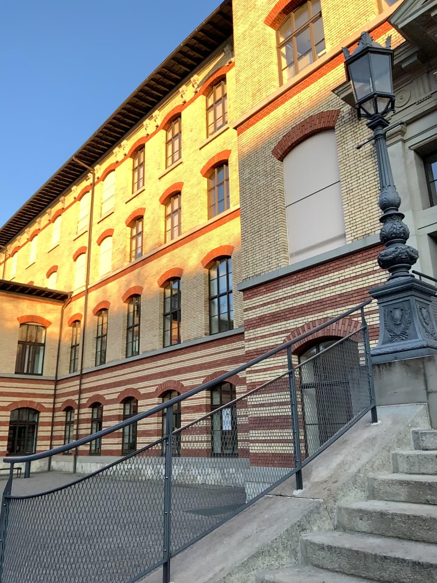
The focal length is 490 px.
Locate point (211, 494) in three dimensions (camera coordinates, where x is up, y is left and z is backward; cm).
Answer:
(-124, 4, -289)

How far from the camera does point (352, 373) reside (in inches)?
154

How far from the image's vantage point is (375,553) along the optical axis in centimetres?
247

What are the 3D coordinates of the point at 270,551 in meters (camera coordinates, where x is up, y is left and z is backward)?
(-1.50, -0.30, -2.74)

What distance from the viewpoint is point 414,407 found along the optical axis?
4.05 meters

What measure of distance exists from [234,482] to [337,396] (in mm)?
1119

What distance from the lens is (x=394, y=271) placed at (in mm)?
4855

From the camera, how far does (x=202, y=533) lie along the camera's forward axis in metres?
2.93

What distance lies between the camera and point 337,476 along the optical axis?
128 inches

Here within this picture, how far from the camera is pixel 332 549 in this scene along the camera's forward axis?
2.62 m

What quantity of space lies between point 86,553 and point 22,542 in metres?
0.38

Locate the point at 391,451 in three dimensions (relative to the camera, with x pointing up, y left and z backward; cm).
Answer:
(-121, -127, -353)

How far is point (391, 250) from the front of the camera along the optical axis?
16.1 ft

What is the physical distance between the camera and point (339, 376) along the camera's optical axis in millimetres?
3740
